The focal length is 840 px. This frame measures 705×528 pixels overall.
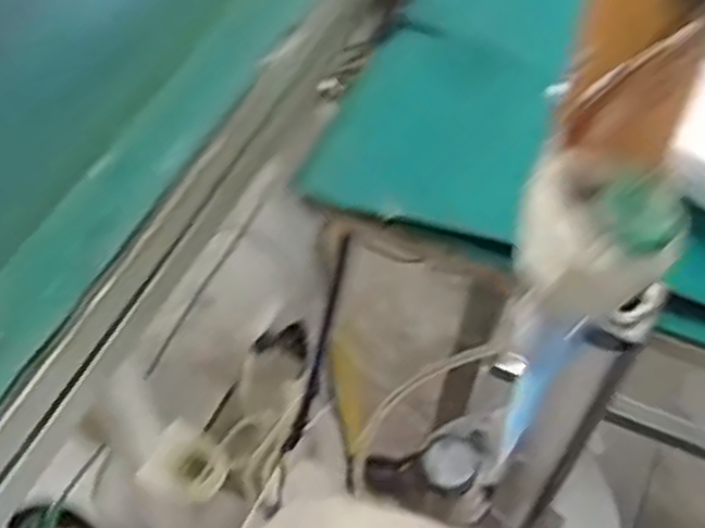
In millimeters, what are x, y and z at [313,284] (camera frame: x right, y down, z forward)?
(-34, 19, 760)

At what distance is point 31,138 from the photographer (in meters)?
0.64

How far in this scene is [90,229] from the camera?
1.369ft

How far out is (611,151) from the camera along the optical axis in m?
0.17

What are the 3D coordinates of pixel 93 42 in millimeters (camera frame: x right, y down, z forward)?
(-190, -163, 636)

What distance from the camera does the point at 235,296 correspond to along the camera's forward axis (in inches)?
46.95

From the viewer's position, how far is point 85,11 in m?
0.63

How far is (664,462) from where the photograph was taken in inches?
43.15

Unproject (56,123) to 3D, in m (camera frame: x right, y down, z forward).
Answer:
(-0.220, -0.104, 0.643)

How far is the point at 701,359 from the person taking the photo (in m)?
0.45

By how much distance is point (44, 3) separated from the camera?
24.67 inches

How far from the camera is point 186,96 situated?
1.435ft
